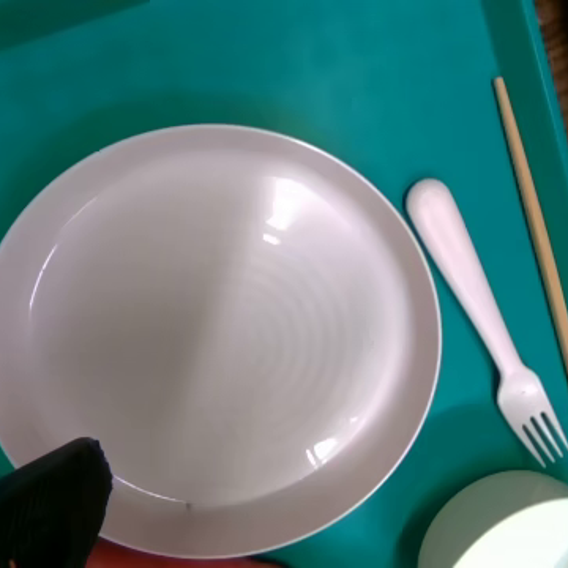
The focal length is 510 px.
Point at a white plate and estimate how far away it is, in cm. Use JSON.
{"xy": [205, 333], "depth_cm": 22.5}
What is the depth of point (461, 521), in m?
0.24
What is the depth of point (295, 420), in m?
0.24
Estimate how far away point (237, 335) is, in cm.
22.8
